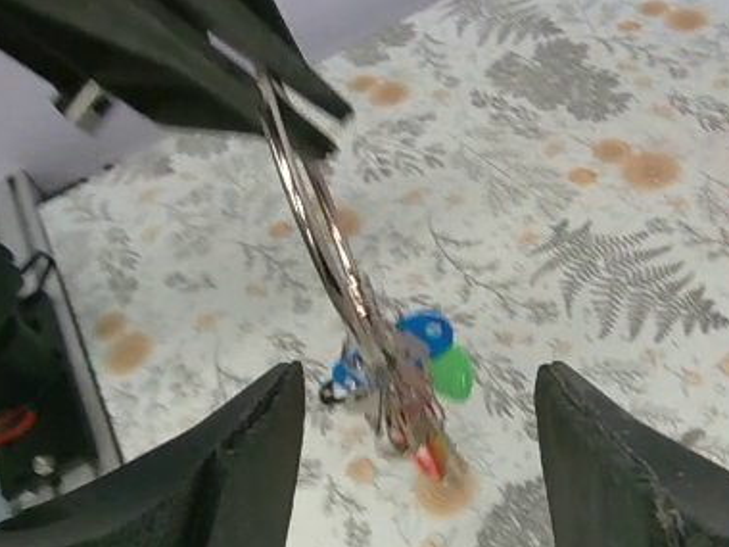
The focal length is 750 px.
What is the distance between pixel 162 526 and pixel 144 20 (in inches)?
5.76

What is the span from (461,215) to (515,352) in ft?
0.479

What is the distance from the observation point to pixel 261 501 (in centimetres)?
10.9

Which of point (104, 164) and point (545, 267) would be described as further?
point (104, 164)

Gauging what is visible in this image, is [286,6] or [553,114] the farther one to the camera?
[286,6]

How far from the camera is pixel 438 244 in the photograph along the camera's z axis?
2.006ft

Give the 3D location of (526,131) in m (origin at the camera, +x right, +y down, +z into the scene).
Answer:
(0.147, -0.128, 0.672)

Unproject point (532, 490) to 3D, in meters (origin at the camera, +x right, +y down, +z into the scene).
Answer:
(0.104, 0.134, 0.456)

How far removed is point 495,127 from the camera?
0.687 meters

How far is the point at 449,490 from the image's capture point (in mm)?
470

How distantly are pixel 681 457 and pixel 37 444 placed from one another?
564 millimetres

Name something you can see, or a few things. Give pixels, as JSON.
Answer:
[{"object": "keyring", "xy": [313, 198]}, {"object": "keys", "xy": [423, 371]}]

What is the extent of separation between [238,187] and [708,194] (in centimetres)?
41.8

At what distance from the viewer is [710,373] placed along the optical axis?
1.551 ft

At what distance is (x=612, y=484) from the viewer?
8.5 centimetres

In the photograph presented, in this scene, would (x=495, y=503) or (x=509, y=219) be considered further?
(x=509, y=219)

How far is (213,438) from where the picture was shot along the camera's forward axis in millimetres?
104

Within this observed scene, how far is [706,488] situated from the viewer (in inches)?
3.17
